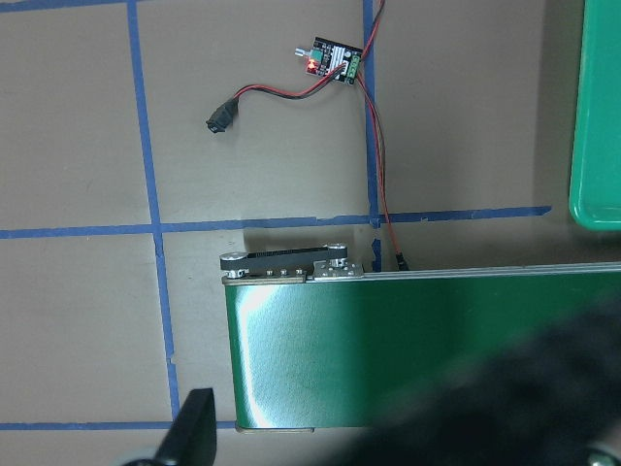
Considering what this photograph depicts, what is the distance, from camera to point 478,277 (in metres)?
0.417

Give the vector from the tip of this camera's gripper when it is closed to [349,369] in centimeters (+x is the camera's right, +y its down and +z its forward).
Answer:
(2.3, 7.4, 27.8)

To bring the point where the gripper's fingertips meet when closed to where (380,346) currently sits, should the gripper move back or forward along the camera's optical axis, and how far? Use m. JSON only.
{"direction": "forward", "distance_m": 0.272}

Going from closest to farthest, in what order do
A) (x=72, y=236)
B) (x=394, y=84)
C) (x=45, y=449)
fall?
(x=394, y=84) → (x=72, y=236) → (x=45, y=449)

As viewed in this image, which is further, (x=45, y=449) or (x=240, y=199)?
(x=45, y=449)

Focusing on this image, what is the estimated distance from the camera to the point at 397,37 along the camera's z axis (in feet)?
1.488

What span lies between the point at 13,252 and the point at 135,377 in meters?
0.199

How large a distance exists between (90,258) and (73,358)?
0.412 ft

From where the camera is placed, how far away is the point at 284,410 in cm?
44.8

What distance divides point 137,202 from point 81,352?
195mm

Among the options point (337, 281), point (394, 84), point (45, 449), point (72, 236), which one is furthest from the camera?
point (45, 449)

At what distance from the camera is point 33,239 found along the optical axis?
50.9 centimetres

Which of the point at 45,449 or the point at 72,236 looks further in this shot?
the point at 45,449

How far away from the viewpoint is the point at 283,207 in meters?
0.488

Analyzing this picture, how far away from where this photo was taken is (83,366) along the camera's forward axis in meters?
0.532

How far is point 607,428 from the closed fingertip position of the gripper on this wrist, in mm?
188

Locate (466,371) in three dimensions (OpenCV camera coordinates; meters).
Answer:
(0.147, 0.131, 0.432)

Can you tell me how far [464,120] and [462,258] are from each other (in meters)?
0.145

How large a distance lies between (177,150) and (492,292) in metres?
0.351

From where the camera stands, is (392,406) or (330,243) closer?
(392,406)

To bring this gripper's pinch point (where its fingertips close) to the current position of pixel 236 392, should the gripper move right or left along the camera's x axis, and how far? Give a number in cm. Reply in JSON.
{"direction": "left", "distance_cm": 8.9}

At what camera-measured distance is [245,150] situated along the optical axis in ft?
1.575

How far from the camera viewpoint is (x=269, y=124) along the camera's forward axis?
474 millimetres

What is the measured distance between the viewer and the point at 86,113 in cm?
48.2

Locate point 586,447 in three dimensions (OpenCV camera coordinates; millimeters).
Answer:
(149, 116, 244)

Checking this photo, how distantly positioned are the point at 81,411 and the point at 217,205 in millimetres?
306

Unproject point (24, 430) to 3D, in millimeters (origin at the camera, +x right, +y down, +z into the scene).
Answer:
(-355, 241, 551)
